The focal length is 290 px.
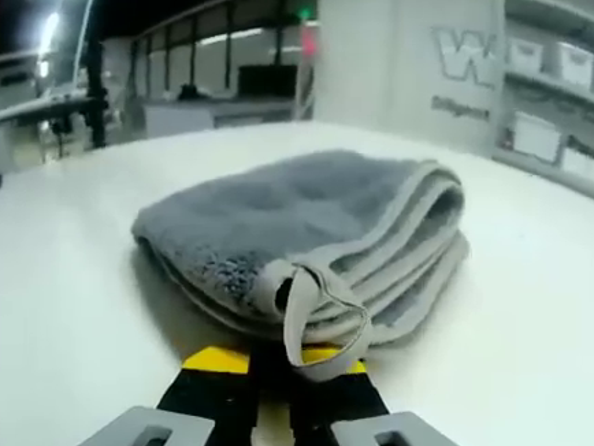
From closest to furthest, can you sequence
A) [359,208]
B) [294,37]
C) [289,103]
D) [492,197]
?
[359,208] → [492,197] → [289,103] → [294,37]

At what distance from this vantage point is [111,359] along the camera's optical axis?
110 mm

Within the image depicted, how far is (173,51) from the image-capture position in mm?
4470

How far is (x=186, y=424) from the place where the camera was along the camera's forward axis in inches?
2.37

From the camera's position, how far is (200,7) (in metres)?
3.781

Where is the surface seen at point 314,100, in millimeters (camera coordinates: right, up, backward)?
(183, 1166, -2614)

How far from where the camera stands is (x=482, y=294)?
17.8 centimetres

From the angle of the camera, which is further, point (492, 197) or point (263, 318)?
point (492, 197)

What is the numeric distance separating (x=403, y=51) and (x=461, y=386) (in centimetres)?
273.0

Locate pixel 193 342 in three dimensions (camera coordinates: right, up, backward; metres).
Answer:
(-0.050, -0.061, -0.131)

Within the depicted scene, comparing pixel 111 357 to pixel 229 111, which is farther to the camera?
pixel 229 111

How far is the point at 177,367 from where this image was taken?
4.55 inches

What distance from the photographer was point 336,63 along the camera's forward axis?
7.715 feet

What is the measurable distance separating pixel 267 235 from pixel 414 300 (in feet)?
0.273

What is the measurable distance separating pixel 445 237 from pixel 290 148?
434 mm

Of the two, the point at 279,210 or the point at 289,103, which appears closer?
the point at 279,210

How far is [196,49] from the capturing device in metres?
4.171

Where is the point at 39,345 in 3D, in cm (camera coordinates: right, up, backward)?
(-13.5, -6.9, -9.9)

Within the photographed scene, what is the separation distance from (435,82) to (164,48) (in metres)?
5.050

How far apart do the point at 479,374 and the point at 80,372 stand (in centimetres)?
20.0

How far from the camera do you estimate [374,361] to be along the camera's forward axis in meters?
0.127

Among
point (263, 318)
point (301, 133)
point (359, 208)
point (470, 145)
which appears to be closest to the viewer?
point (263, 318)

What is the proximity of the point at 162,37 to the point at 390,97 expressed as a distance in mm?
4831
